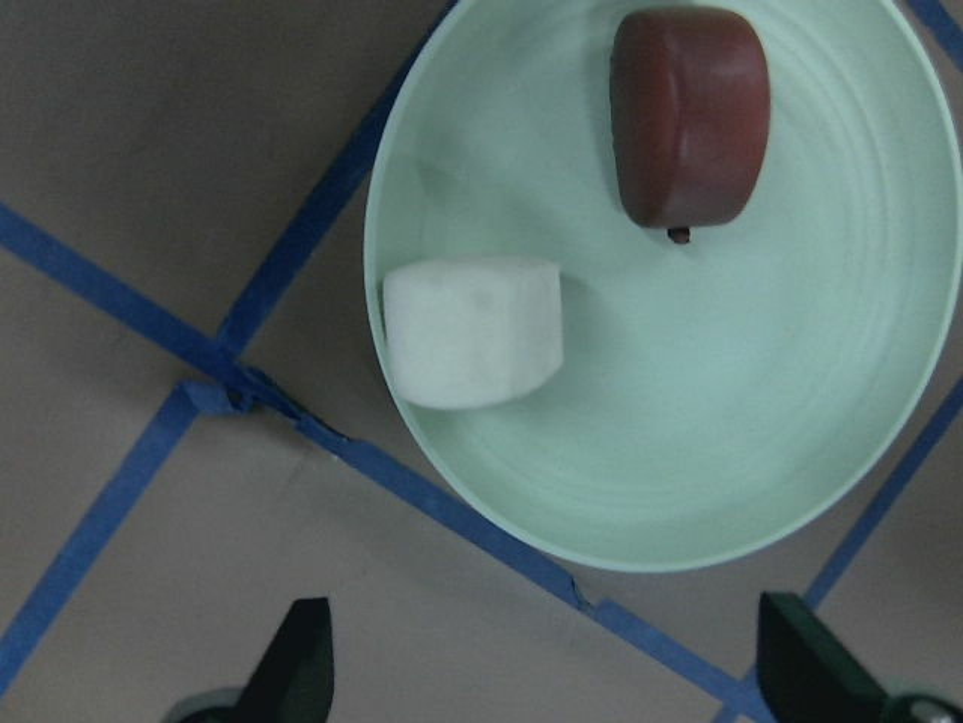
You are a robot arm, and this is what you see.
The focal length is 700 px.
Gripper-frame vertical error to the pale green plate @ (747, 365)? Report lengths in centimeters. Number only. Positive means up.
+4.7

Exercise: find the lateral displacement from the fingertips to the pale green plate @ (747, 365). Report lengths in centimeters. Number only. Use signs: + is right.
+7.9

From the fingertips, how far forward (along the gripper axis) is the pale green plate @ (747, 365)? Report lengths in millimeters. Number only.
93

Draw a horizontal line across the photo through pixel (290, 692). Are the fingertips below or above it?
above

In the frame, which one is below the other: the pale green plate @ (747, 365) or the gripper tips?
the gripper tips

